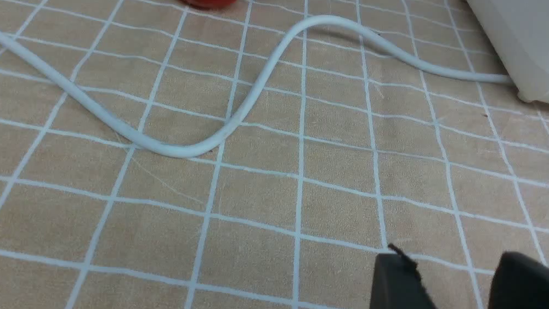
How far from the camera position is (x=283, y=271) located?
0.236 metres

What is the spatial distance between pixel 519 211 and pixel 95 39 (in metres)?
0.292

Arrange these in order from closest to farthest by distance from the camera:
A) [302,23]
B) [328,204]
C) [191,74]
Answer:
[328,204], [191,74], [302,23]

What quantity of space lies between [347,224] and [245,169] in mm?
63

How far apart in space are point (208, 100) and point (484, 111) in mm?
216

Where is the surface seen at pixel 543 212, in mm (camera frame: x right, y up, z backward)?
(171, -37, -321)

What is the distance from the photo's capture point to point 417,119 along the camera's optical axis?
0.355 m

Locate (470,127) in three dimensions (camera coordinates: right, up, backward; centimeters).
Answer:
(14.2, 2.0, -36.6)

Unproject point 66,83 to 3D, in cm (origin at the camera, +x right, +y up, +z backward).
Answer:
(-11.8, 4.0, -28.0)

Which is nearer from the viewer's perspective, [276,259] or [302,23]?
[276,259]

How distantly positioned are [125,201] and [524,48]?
32.2cm

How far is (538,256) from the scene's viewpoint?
0.292 m

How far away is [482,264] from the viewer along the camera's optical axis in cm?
27.5

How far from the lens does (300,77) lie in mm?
353

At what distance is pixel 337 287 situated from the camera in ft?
0.783

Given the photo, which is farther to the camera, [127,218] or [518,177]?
[518,177]

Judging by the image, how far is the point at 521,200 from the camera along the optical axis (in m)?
0.323

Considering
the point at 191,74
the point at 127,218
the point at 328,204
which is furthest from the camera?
the point at 191,74

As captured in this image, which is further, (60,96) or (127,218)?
(60,96)

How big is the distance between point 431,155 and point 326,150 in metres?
0.076

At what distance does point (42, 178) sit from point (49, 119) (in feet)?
0.137

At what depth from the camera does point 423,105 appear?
0.369 meters

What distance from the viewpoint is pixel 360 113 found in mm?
341
